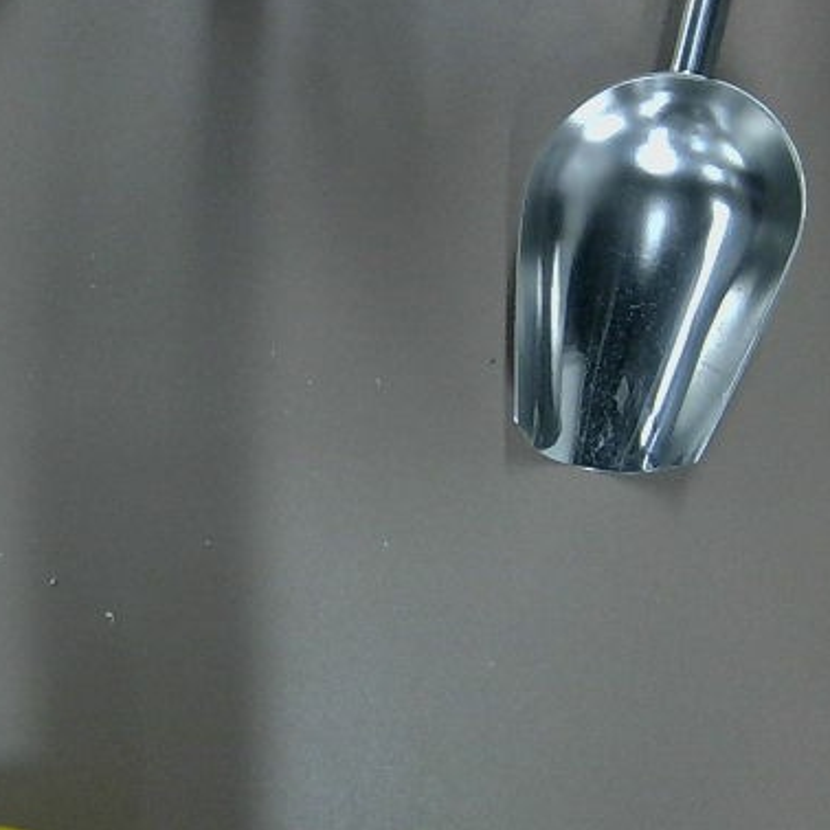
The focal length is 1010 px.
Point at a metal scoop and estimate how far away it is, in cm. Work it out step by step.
Pixel: (666, 192)
Edge pixels: (581, 105), (802, 192)
Size in pixels = sqrt((802 - 581)^2 + (192 - 105)^2) = 238 px
True size ≈ 8.1 cm
Depth = focal length * true size / size in pixels = 1010 * 8.1 / 238 = 34.4 cm
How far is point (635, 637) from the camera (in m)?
0.389
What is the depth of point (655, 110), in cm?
35.8
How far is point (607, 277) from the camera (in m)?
0.369
